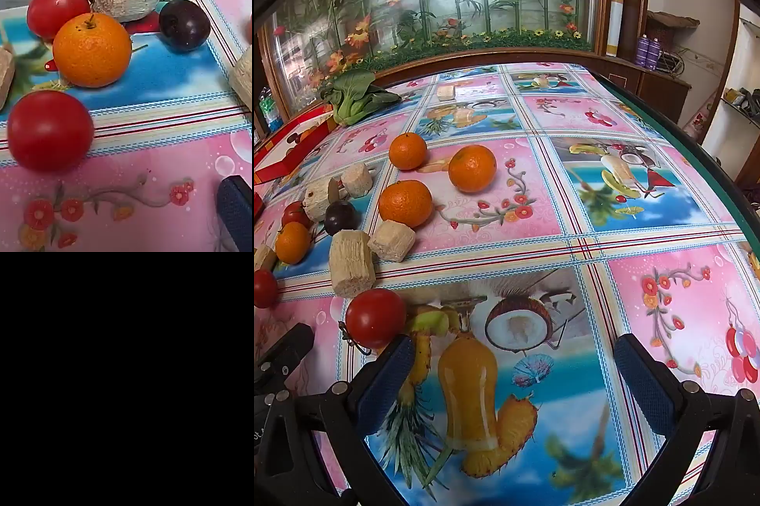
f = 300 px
Which is further off, the red tomato at (51, 131) or the dark plum at (184, 25)?
Answer:
the dark plum
How far back from the lens is the surface at (156, 177) (cm)?
Answer:
approximately 12.2 cm
Out of the surface at (112, 158) and the surface at (40, 154), which is closer in?
Answer:
the surface at (40, 154)
Determine whether the surface at (92, 248) is positioned at a distance of less than 5.5 cm from the camera.
Answer:
no
I'd like the distance from the camera to the surface at (124, 251). Measure in cm.
Answer:
approximately 10.6 cm
